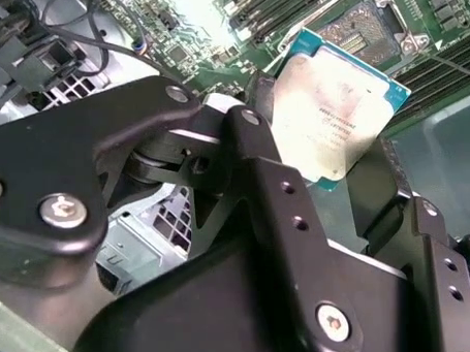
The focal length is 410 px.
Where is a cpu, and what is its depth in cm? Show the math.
Position in the image: (337, 108)
Edges: (274, 84), (372, 143)
Apparent span = √((372 − 274)² + (143 − 84)²) = 114 px
Physical span ≈ 4.3 cm
Distance = focal length × physical span / apparent span = 410 × 4.3 / 114 = 15.5 cm
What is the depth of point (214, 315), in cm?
6.5
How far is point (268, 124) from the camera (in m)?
0.118
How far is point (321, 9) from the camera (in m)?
0.309
